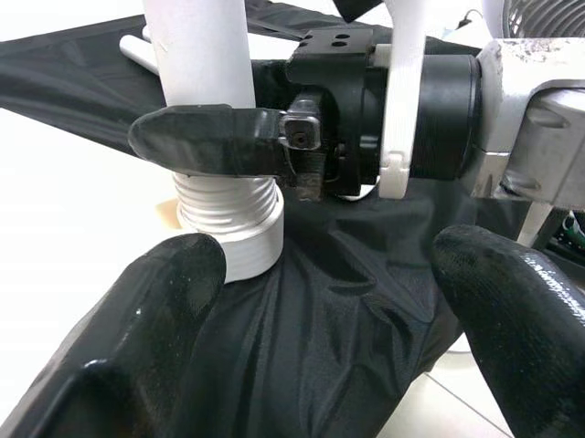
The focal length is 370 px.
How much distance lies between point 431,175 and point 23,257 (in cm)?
22.9

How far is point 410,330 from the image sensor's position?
0.630ft

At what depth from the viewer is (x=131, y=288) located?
65 mm

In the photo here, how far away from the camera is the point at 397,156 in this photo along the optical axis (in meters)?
0.12

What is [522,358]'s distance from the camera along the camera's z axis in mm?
65

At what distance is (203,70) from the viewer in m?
0.13

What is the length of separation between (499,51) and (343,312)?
0.455 feet

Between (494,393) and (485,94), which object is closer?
(494,393)

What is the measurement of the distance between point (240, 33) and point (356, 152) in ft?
0.19

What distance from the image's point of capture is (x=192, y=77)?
0.13m

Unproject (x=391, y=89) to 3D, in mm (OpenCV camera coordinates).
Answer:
(29, -39, 112)

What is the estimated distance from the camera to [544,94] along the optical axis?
0.11m

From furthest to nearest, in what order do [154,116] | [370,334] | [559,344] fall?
[370,334] > [154,116] > [559,344]

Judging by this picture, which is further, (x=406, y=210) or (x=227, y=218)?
(x=406, y=210)

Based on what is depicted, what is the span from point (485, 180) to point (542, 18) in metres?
0.36

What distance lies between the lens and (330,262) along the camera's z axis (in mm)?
226

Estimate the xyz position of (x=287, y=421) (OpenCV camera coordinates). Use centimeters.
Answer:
(-0.4, 8.7, 16.0)

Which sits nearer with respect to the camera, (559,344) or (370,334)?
(559,344)

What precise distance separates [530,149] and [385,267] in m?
0.12

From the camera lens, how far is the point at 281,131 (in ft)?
0.38

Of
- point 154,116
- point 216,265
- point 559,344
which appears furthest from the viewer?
point 154,116

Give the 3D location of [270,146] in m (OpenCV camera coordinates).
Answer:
(-0.008, -0.023, 0.119)

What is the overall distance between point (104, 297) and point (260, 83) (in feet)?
0.36
